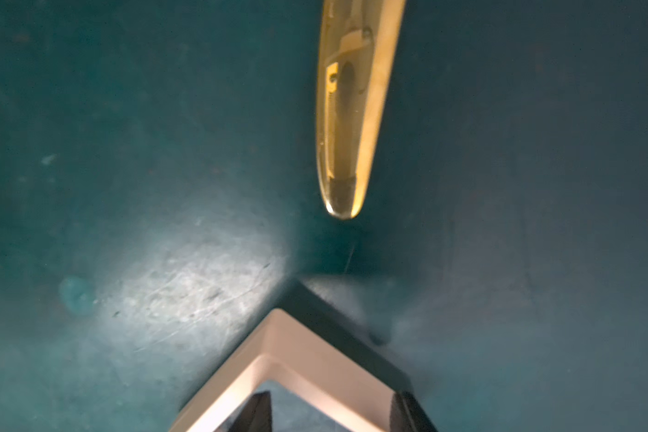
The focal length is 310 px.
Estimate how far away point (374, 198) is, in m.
0.09
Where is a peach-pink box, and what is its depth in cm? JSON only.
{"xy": [279, 332], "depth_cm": 9.5}
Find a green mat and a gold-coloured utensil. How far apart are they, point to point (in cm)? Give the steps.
Green mat: at (15, 160), depth ≈ 8.9 cm
Gold-coloured utensil: at (346, 112), depth ≈ 7.8 cm
Gap in the image plane ≈ 9.4 cm
Depth gap = 8.9 - 7.8 = 1.1 cm
Straight-line distance = √(gap in the image plane² + depth gap²) = √(9.4² + 1.1²) = 9.5 cm
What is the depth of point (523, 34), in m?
0.07
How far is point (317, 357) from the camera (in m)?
0.10
